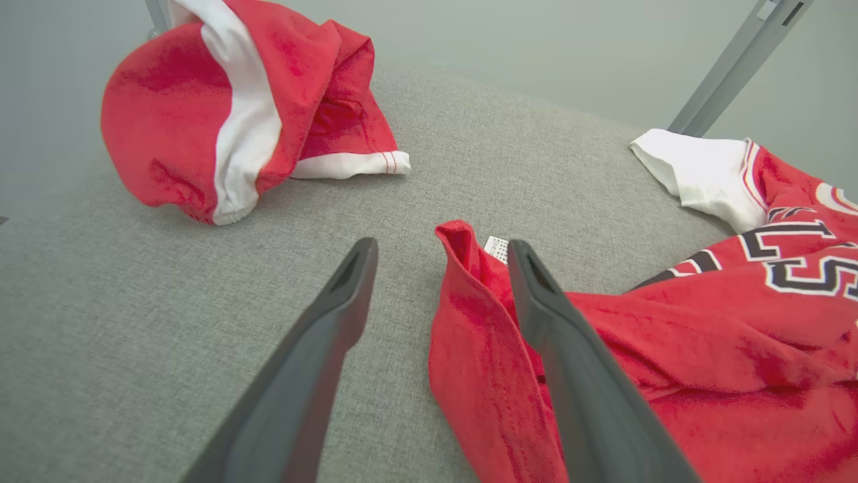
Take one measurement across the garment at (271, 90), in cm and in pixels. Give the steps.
True span ≈ 16.1 cm
Endpoints: (103, 139), (372, 62)
Span in pixels = sqrt((372 - 103)^2 + (139 - 62)^2) = 280 px
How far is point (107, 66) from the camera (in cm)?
53.1
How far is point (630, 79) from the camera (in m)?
0.586
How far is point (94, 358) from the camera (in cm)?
13.6
